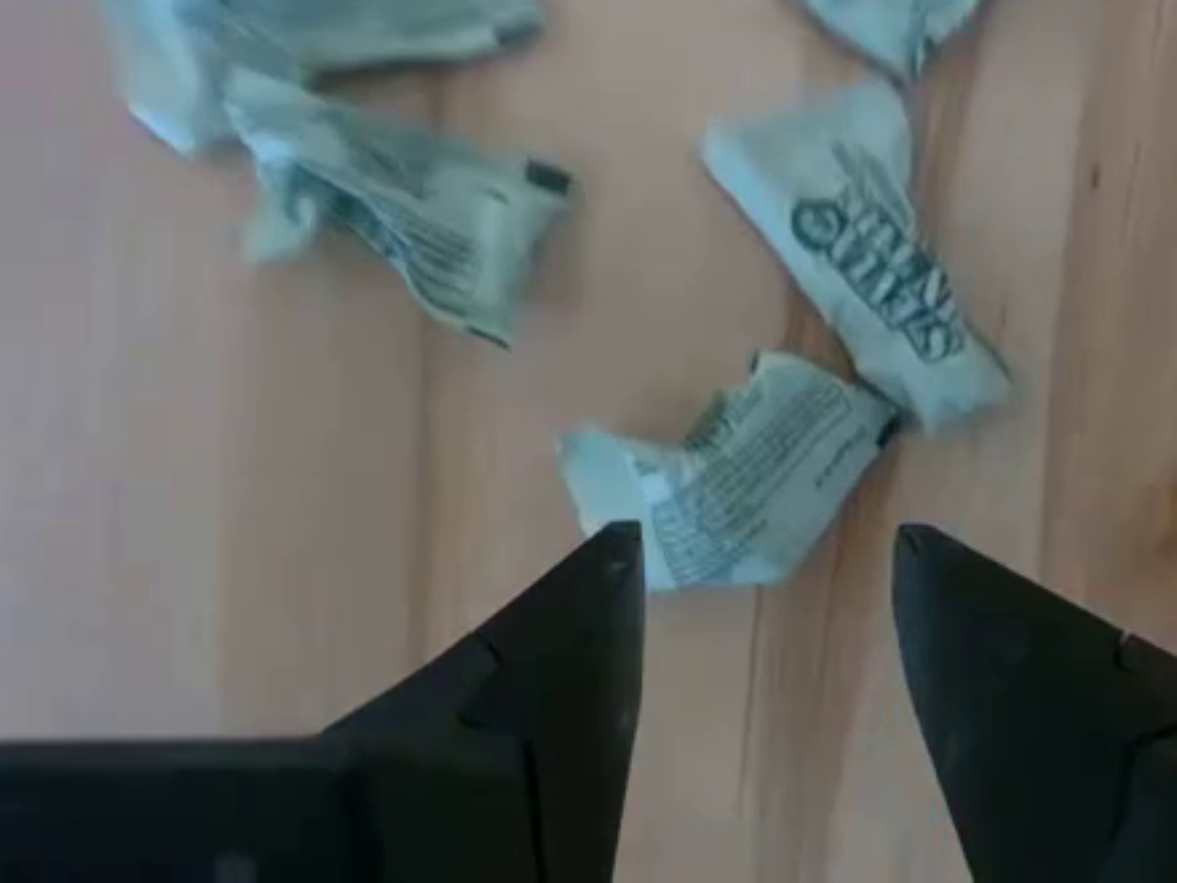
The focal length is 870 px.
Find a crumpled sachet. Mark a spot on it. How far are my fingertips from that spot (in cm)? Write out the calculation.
Where the fingertips would meet: pixel (772, 561), depth ≈ 11.0 cm
Crumpled sachet: pixel (726, 477), depth ≈ 12.8 cm
Forward = object depth - fingertip depth = 12.8 - 11.0 = 1.8 cm
Right of the fingertips ≈ -0.5 cm
Down from the fingertips ≈ -0.9 cm
Distance = √(forward² + right² + down²) = √(1.8² + (-0.5)² + (-0.9)²) = 2.1 cm
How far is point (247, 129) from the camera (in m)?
0.120
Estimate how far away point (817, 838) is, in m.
0.146
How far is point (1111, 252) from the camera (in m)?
0.134
